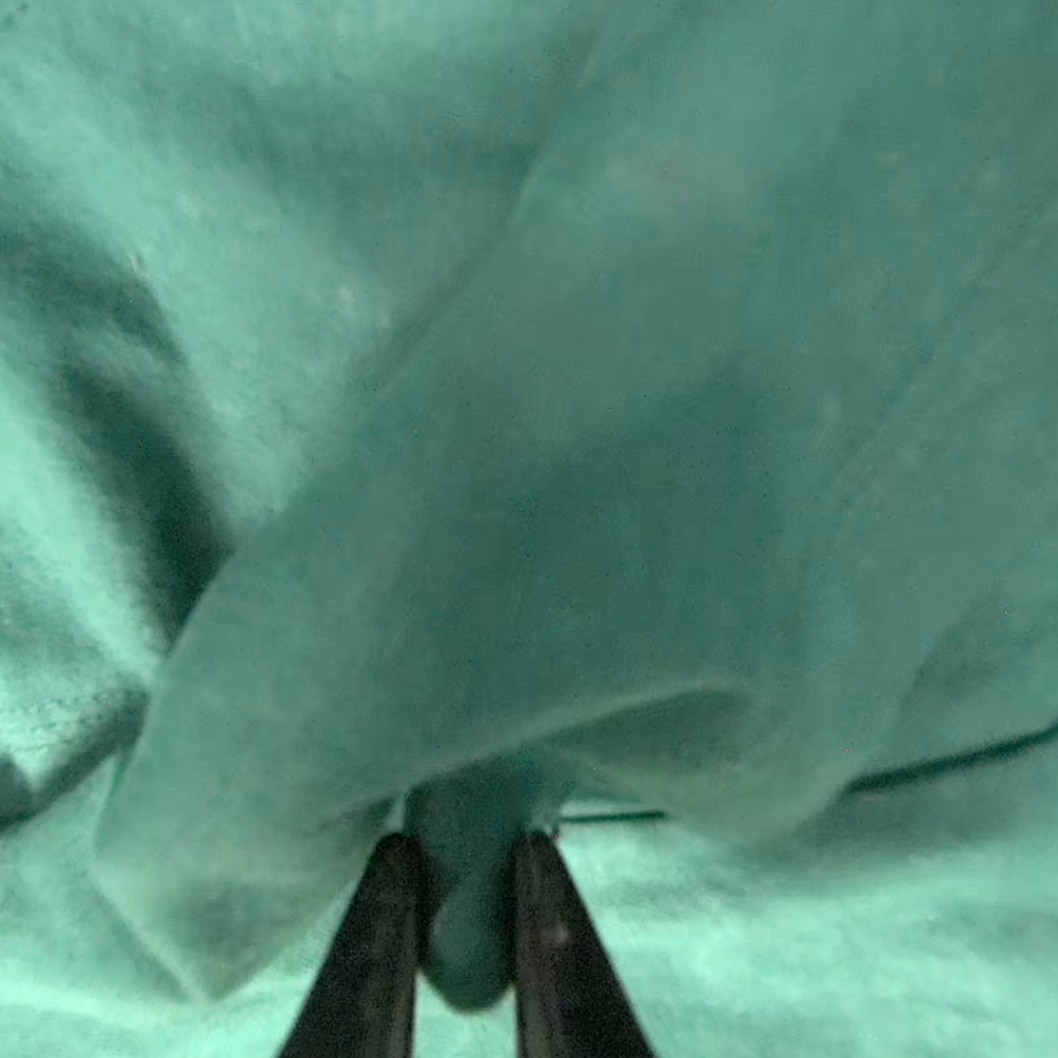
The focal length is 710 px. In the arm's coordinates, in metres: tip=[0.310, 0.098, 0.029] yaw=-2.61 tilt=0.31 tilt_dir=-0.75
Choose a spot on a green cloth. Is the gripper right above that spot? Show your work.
Green cloth: pixel (290, 348)
Spot straight below the gripper: (462, 872)
Gap right in the image ≈ -0.025 m
Gap up in the image ≈ 0.064 m
Image right, in the arm's axes = (cos(yaw), sin(yaw)) = (cos(-2.61), sin(-2.61)) = (-0.862, -0.507)
Image up, in the arm's axes = (-sin(yaw), cos(yaw)) = (0.507, -0.862)
Move = gap right × image right + gap up × image up = -0.025 × (-0.862, -0.507) + 0.064 × (0.507, -0.862) = (0.054, -0.042) m
Target = tip + move = (0.310, 0.098) + (0.054, -0.042) = (0.364, 0.056) m
Distance to move = √(0.054² + (-0.042)²) = 0.068 m
Lined up (within 0.02 m)? 0.068 ≥ 0.02, so no
